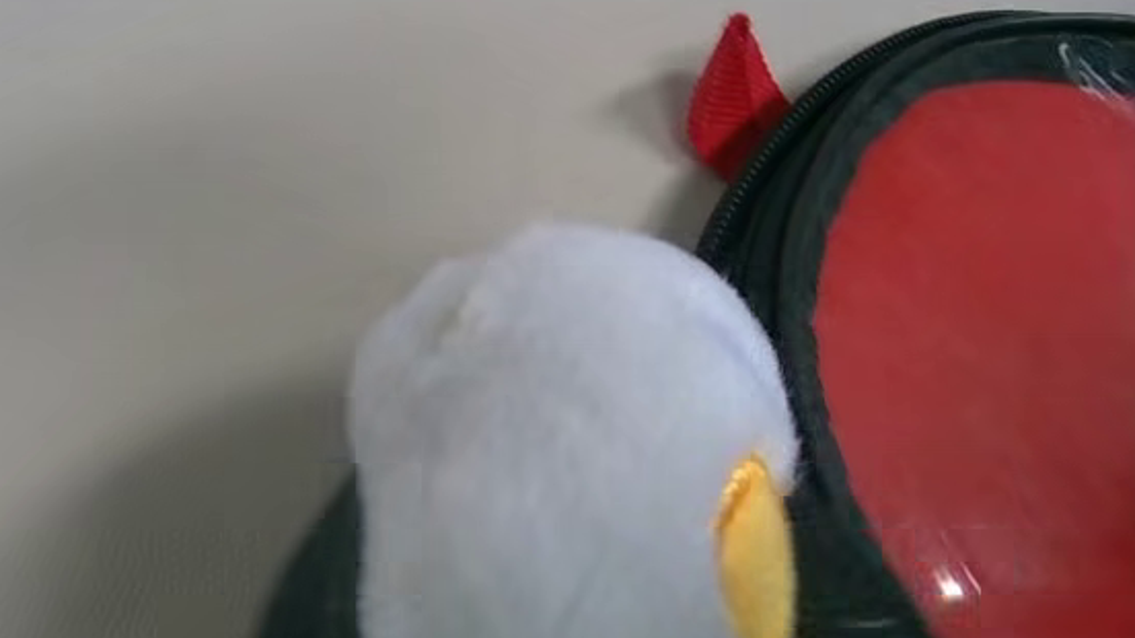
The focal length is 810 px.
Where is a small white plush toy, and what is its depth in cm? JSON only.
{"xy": [576, 447], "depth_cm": 6.2}
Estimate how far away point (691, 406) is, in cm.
6.5
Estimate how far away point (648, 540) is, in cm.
6.1
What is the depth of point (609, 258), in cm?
7.1
